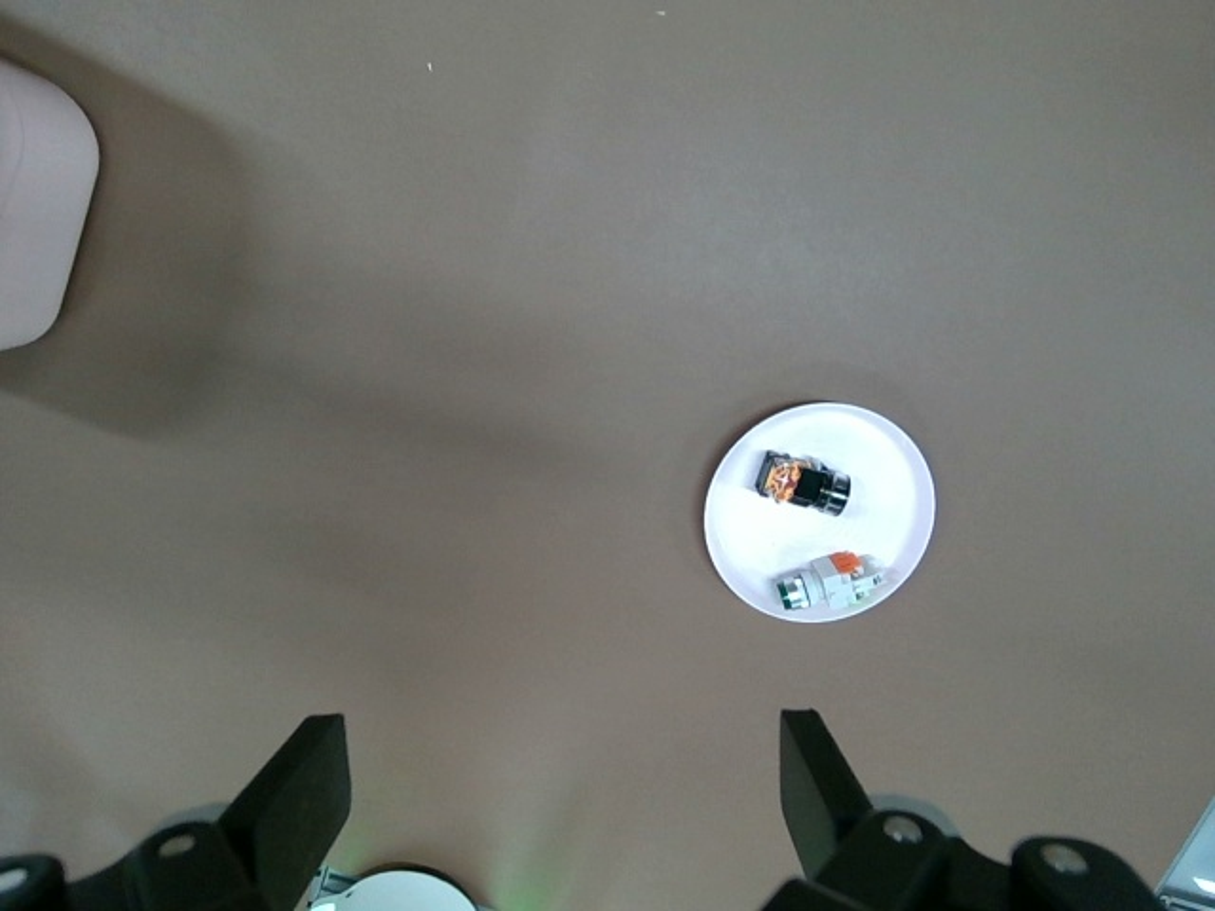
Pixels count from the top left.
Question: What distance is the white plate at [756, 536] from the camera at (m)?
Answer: 0.605 m

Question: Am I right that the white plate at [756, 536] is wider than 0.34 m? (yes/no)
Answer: no

